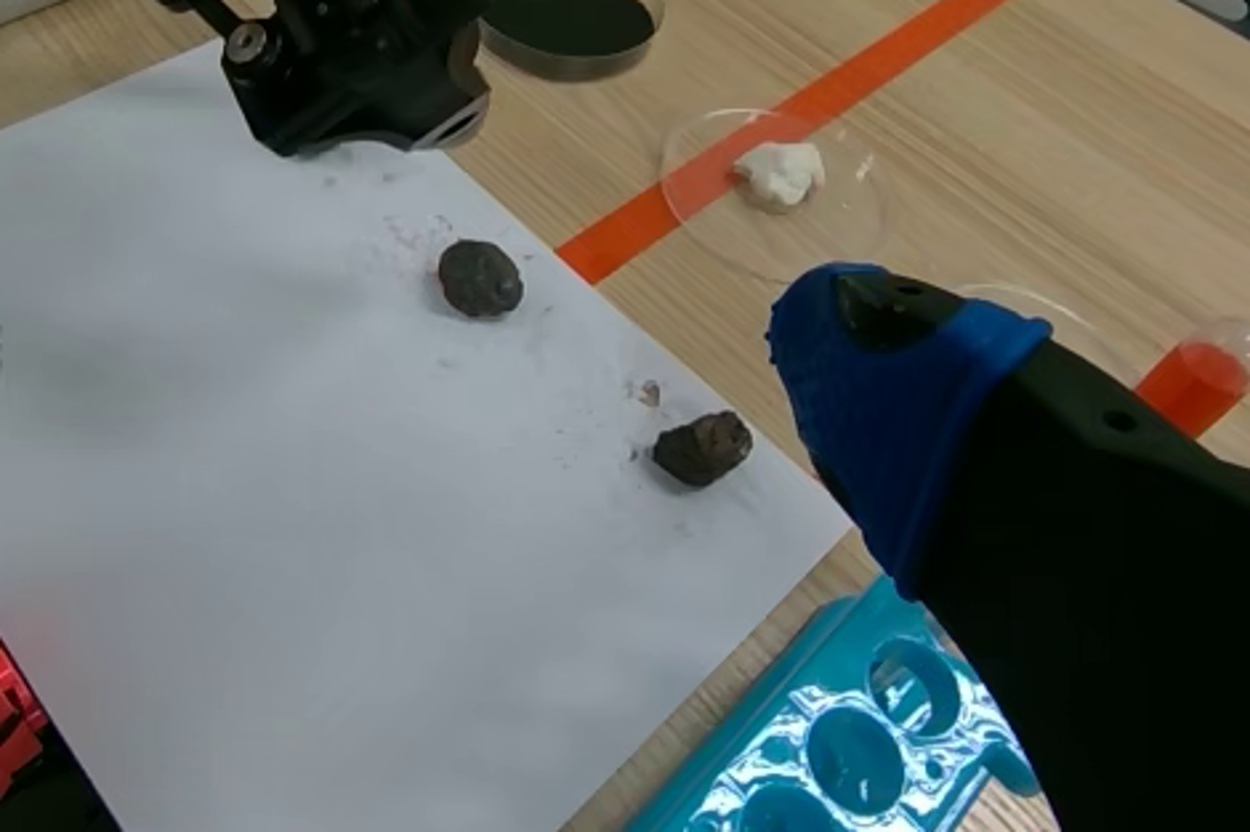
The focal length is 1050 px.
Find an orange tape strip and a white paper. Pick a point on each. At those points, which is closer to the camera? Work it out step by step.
Orange tape strip: pixel (631, 227), depth ≈ 38.9 cm
White paper: pixel (328, 556), depth ≈ 29.4 cm
Comparison: 29.4 < 38.9
Closer to the camera: white paper
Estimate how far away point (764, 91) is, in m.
0.45
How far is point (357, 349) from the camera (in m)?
0.34
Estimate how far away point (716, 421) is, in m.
0.31
